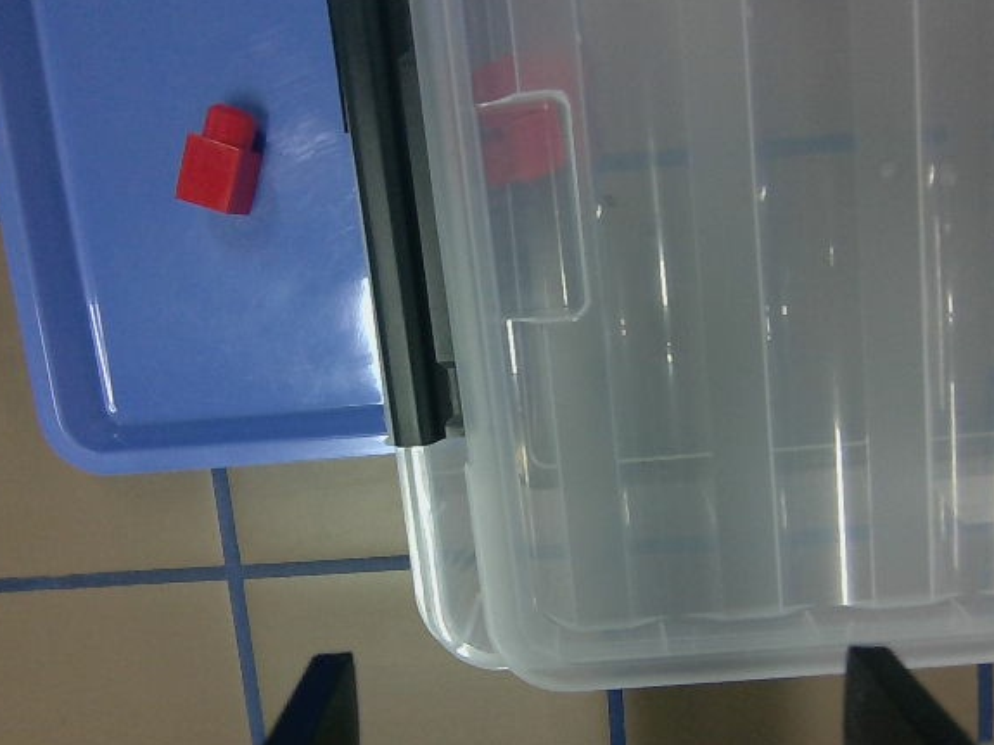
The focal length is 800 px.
[request] What is the length of the red block at (220, 173) at its widest or tallest, whichever is longer?
[reply] 2.2 inches.
[request] Looking at this photo, what's the depth of the red block at (220, 173)?
[reply] 17.4 inches.
